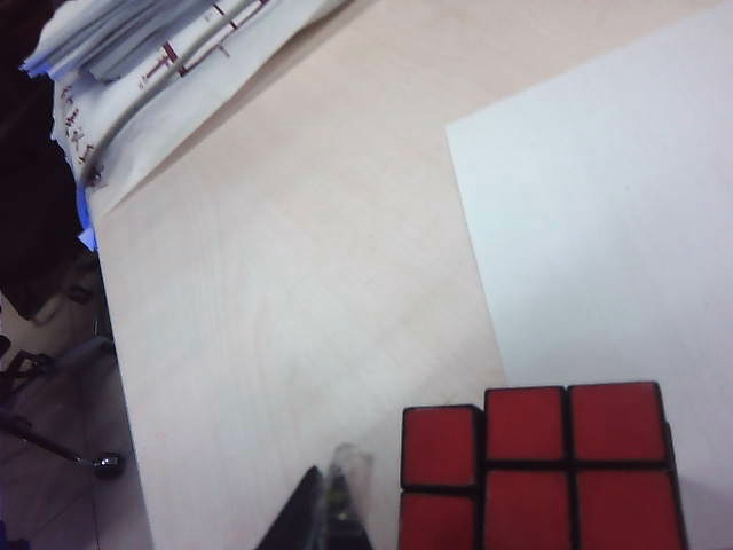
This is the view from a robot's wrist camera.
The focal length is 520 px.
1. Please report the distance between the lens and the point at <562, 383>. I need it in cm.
17.9 centimetres
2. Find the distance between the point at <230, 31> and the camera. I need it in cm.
42.7 centimetres
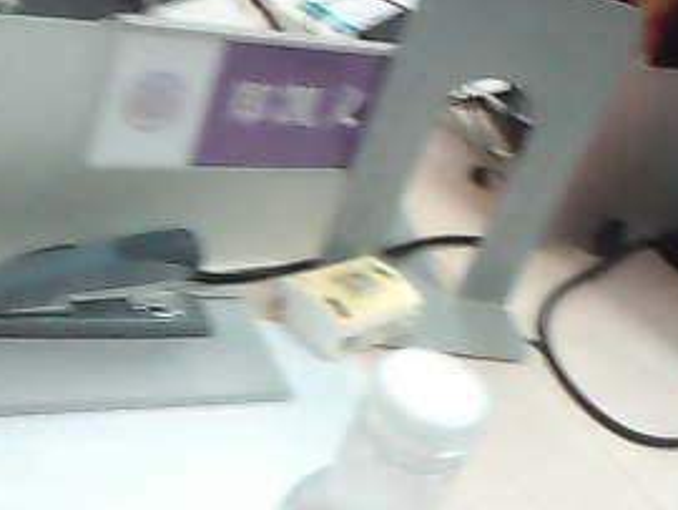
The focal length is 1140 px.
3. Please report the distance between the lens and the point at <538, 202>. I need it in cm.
76.2 centimetres
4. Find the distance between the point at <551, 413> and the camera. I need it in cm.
72.9 centimetres
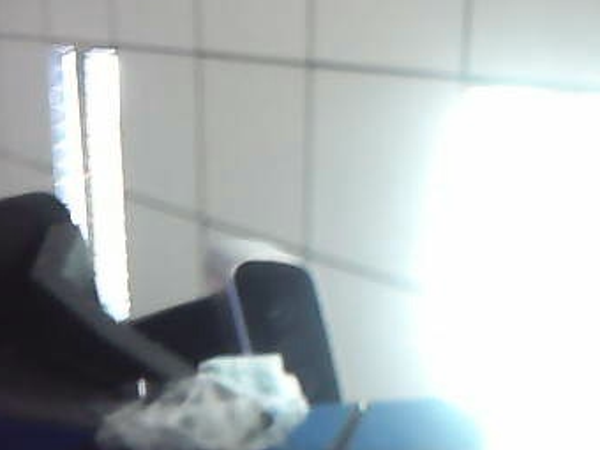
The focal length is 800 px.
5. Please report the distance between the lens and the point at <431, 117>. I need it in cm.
204.5 centimetres
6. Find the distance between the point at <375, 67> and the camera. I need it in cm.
216.4 centimetres
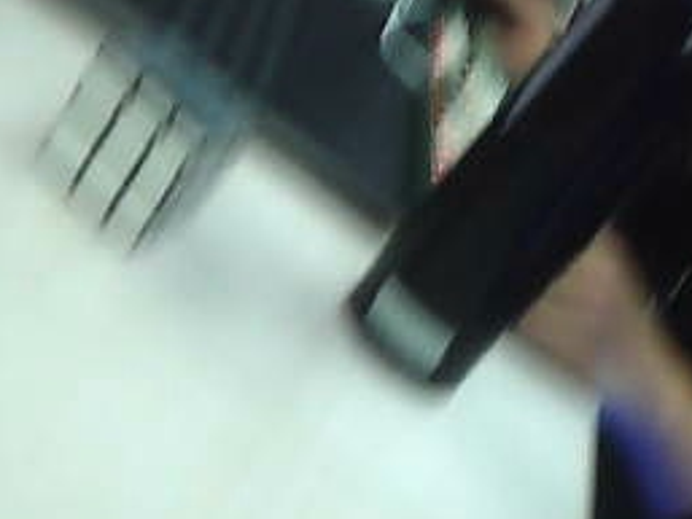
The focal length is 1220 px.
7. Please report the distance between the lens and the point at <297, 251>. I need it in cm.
62.3 centimetres
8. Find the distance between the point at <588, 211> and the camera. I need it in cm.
53.4 centimetres
